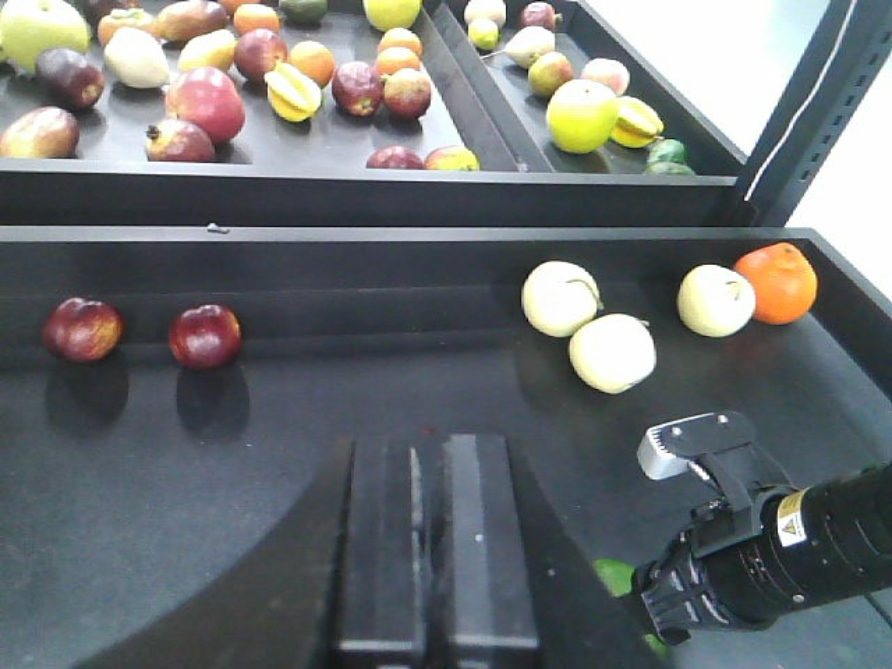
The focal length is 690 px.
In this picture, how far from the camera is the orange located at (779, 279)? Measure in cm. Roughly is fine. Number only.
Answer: 78
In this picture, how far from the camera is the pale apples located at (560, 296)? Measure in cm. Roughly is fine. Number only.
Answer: 71
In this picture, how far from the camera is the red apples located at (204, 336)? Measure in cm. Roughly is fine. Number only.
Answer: 61
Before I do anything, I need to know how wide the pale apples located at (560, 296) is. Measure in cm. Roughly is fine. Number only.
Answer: 8
